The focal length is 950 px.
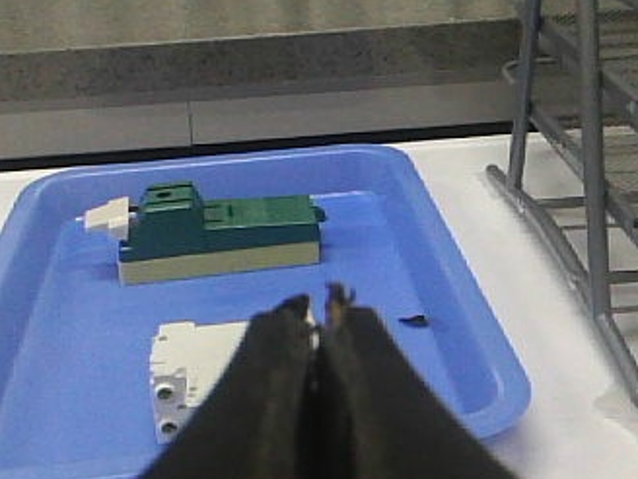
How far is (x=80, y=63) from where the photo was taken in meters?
0.70

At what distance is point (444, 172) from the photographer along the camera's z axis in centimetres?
68.5

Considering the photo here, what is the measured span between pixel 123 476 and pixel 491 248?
0.29 metres

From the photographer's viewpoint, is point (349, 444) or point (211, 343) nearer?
point (349, 444)

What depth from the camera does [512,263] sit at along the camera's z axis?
0.56 metres

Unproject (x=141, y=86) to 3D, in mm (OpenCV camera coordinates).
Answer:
(-135, -115, 713)

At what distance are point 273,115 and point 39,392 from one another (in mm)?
331

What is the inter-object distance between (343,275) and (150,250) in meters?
0.11

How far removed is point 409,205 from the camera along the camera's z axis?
57.9 centimetres

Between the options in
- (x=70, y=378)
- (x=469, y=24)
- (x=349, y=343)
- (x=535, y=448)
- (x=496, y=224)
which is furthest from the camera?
(x=469, y=24)

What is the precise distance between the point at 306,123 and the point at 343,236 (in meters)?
0.17

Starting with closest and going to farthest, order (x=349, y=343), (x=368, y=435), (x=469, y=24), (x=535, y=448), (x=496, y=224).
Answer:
(x=368, y=435)
(x=349, y=343)
(x=535, y=448)
(x=496, y=224)
(x=469, y=24)

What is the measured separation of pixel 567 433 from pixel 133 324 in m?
0.23

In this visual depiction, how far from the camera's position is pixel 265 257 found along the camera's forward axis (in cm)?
56.4

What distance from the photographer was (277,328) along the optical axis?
115 mm

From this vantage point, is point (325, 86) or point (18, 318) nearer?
point (18, 318)

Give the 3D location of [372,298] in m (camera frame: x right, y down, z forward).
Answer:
(0.030, 0.033, 0.533)

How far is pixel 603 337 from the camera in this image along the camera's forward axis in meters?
0.47

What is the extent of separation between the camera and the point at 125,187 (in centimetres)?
64.2

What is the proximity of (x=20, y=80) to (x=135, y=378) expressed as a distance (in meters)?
0.32

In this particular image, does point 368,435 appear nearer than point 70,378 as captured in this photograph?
Yes

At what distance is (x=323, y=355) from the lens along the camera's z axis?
4.37 inches

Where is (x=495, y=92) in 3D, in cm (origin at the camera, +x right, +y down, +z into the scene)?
(13.7, -11.4, 73.5)
